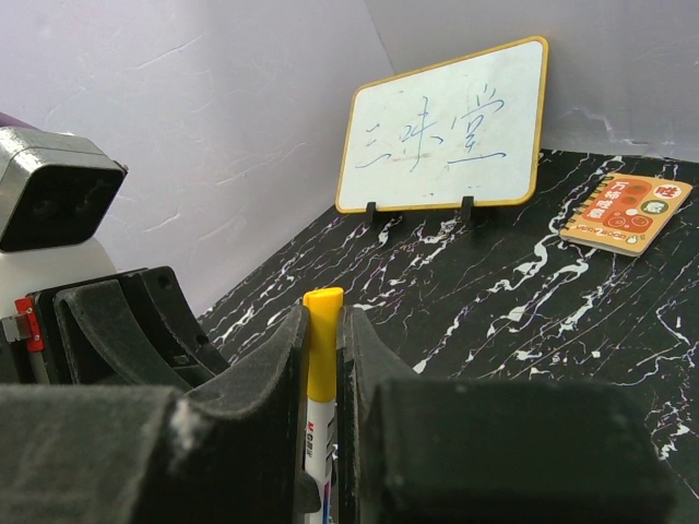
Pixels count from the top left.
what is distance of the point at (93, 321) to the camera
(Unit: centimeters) approximately 15.4 centimeters
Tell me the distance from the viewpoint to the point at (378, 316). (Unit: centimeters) approximately 49.2 centimeters
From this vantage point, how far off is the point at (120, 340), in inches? approximately 6.3 inches
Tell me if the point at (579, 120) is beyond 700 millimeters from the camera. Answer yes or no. no
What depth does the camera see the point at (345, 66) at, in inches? approximately 28.4 inches
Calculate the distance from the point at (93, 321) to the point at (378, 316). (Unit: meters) approximately 0.362 meters
